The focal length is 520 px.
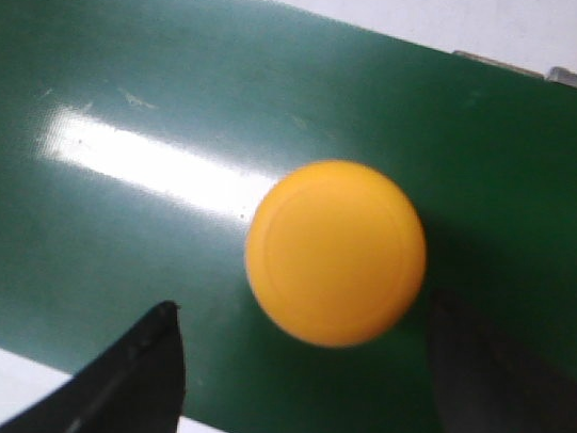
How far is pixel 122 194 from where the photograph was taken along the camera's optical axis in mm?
186

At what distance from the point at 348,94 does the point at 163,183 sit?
0.236ft

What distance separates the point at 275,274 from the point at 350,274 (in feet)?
0.053

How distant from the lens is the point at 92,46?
0.622ft

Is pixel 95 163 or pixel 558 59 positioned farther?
pixel 558 59

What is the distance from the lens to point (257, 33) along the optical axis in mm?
183

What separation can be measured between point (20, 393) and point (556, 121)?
265 millimetres

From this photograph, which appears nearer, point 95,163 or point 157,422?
point 157,422

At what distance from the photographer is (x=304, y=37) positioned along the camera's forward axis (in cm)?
18.1

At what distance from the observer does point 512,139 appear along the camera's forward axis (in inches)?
6.84

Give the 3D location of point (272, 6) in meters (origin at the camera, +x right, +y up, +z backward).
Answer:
(-0.006, 0.074, -0.182)

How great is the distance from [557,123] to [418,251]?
3.71 inches

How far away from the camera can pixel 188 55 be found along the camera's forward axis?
18.6 cm

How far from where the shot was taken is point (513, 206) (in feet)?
0.568

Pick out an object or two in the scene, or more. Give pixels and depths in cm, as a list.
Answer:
- dark green belt (122,78): 18.8 cm
- yellow button (337,251): 11.2 cm

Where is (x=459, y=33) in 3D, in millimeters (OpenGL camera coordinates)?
(82, 88, -246)

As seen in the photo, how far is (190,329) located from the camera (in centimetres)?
18.2
